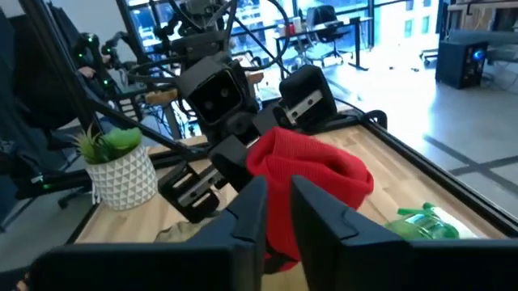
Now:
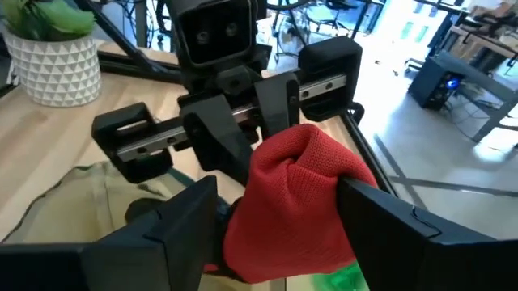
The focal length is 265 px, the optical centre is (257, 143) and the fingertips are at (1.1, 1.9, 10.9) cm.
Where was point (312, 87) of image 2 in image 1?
[297, 108]
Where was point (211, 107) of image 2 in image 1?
[227, 145]
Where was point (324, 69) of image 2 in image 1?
[302, 92]
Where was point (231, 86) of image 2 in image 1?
[237, 128]
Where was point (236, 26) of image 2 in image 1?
[227, 89]
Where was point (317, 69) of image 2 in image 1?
[297, 95]
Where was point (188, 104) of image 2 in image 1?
[212, 149]
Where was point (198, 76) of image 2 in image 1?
[216, 131]
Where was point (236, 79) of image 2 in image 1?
[239, 122]
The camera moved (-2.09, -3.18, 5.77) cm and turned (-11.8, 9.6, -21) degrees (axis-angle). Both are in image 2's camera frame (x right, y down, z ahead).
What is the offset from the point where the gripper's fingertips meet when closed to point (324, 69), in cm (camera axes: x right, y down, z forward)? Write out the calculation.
Same point in image 1: (302, 92)
Lens distortion: small
With the camera's turn undone = (302, 92) rotated by (11.8, -9.6, 21) degrees = (285, 48)
Disparity in x = 285 - 324 = -39 px
Pixels from centre = 285 - 257 = 28 px
Depth = (focal length * move right - pixels from centre * move ahead) / disparity = (265 * (-2.09) - 28 * 5.77) / (-39) = (-553.85 - 161.56) / (-39) = -715.41 / (-39) = 18.3 cm
Right of the camera = (x - centre x) * depth / focal length = (324 - 257) * 18.3 / 265 = 4.6 cm
Down from the camera = (y - centre y) * depth / focal length = (69 - 143) * 18.3 / 265 = -5.1 cm
From the fingertips = (right, down, depth) - fingertips = (4.6, -5.1, 18.3) - (1.1, 1.9, 10.9) = (3.5, -7.0, 7.4) cm
Between the fingers? no
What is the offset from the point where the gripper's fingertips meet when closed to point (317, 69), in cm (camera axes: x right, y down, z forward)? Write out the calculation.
Same point in image 1: (297, 95)
Lens distortion: small
With the camera's turn undone = (297, 95) rotated by (11.8, -9.6, 21) degrees = (279, 49)
Disparity in x = 279 - 317 = -38 px
Pixels from centre = 279 - 257 = 22 px
Depth = (focal length * move right - pixels from centre * move ahead) / disparity = (265 * (-2.09) - 22 * 5.77) / (-38) = (-553.85 - 126.94) / (-38) = -680.79 / (-38) = 17.9 cm
Right of the camera = (x - centre x) * depth / focal length = (317 - 257) * 17.9 / 265 = 4.1 cm
Down from the camera = (y - centre y) * depth / focal length = (69 - 143) * 17.9 / 265 = -5.0 cm
From the fingertips = (right, down, depth) - fingertips = (4.1, -5.0, 17.9) - (1.1, 1.9, 10.9) = (3.0, -6.9, 7.0) cm
Between the fingers? no
